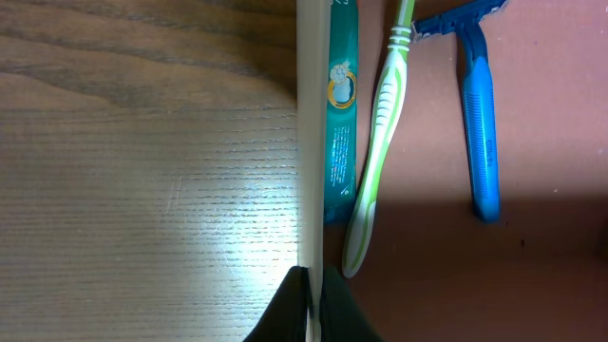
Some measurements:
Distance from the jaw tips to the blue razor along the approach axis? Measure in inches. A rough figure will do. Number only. 3
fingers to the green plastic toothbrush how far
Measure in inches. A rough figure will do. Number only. 4
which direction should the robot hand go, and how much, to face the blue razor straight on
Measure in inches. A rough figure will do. 3 right; 3 up
